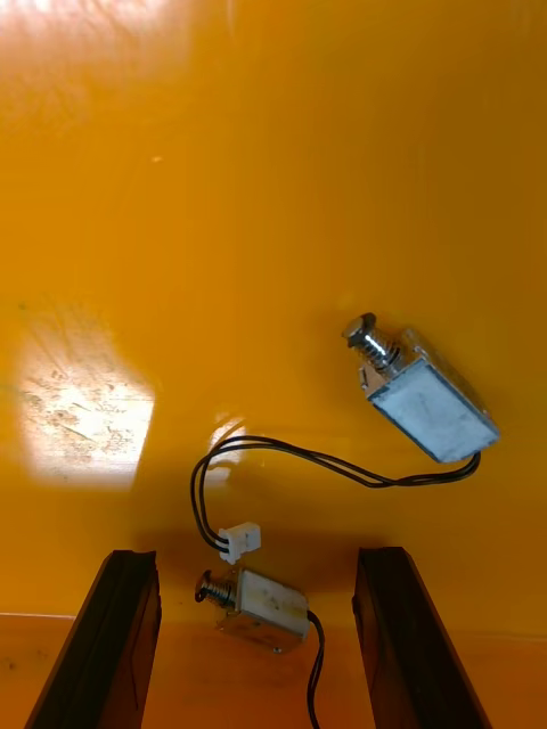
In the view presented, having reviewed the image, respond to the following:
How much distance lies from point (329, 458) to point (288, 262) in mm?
40

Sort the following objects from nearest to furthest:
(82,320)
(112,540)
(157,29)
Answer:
(157,29) < (82,320) < (112,540)

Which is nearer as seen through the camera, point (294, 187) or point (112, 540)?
point (294, 187)

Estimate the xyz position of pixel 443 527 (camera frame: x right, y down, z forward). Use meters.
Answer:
(0.039, 0.038, 0.096)

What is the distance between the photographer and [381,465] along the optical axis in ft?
0.287

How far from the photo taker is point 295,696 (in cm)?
10.9

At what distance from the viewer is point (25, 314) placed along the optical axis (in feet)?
0.242

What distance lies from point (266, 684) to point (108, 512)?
0.200ft

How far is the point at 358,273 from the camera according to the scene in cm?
6.8

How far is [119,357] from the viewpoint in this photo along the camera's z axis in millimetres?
77

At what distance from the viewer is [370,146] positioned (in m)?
0.059

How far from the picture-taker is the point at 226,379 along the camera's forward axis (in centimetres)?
7.9

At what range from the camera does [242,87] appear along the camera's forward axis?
2.19 inches

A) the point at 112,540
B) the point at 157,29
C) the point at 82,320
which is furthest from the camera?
the point at 112,540

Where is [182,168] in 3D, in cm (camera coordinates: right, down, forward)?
(-1.1, -2.5, 6.1)

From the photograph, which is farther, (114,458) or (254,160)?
(114,458)

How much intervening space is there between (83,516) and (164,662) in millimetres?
49

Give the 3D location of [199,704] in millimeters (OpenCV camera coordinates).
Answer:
(-15, 86, 108)

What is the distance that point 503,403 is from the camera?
79 mm

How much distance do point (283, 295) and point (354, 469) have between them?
40 mm

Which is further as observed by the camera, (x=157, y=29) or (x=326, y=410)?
(x=326, y=410)

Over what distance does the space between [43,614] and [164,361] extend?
9.4 cm
